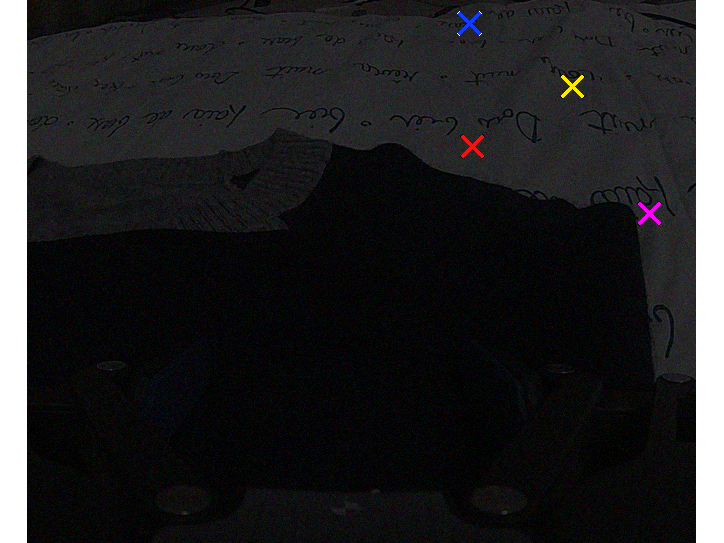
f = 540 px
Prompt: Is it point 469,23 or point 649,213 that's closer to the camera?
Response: It's point 649,213.

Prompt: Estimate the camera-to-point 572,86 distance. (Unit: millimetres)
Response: 263 millimetres, roughly.

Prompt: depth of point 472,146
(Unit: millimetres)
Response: I'd say 226 millimetres.

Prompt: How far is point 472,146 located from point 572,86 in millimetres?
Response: 88 millimetres or so.

